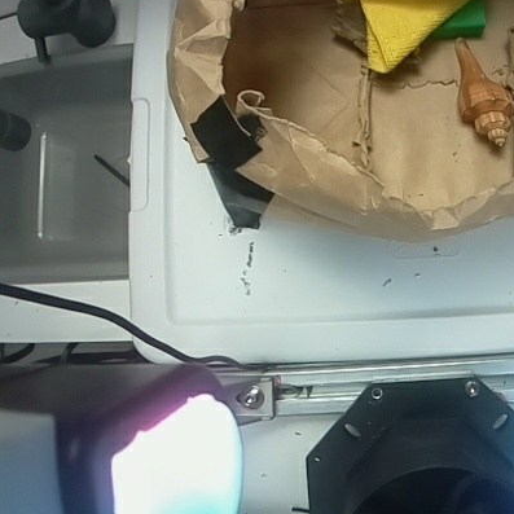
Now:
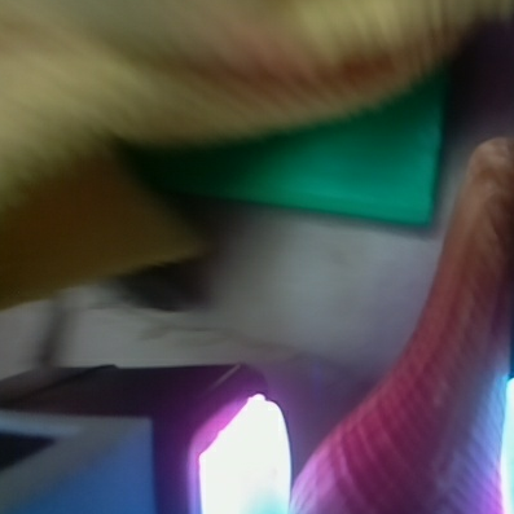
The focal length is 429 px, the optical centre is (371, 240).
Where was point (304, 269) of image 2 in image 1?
[450, 53]
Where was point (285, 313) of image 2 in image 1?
[447, 67]
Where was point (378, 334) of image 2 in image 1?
[477, 64]
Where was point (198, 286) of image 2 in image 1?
[418, 66]
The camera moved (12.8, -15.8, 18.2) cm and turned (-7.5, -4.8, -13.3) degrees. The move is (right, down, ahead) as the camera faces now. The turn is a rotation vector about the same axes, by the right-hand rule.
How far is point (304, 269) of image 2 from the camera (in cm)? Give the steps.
Match in image 1: (450, 53)
Lens distortion: small
Corrected for the turn = (450, 53) rotated by (7.5, 4.8, 13.3) degrees = (546, 7)
Parallax in y = 7 - 269 = -262 px
Pixels from centre = 7 - 240 = -233 px
Depth = (focal length * move down - pixels from centre * move ahead) / parallax = (429 * (-15.8) - (-233) * 18.2) / (-262) = (-6778.2 - (-4240.6)) / (-262) = -2537.6 / (-262) = 9.7 cm
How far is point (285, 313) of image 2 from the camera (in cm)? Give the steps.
Match in image 1: (447, 67)
Lens distortion: small
Corrected for the turn = (447, 67) rotated by (7.5, 4.8, 13.3) degrees = (539, 22)
Parallax in y = 22 - 313 = -291 px
Pixels from centre = 22 - 240 = -218 px
Depth = (focal length * move down - pixels from centre * move ahead) / parallax = (429 * (-15.8) - (-218) * 18.2) / (-291) = (-6778.2 - (-3967.6)) / (-291) = -2810.6 / (-291) = 9.7 cm
